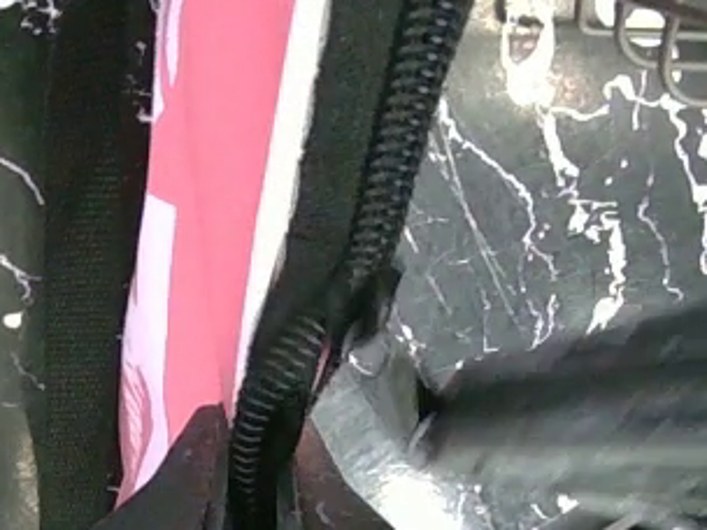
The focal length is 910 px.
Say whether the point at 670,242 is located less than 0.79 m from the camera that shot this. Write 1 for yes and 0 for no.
1

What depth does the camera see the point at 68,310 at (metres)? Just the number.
0.28

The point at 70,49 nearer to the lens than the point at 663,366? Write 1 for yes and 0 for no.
0

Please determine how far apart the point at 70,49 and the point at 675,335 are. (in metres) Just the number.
0.21

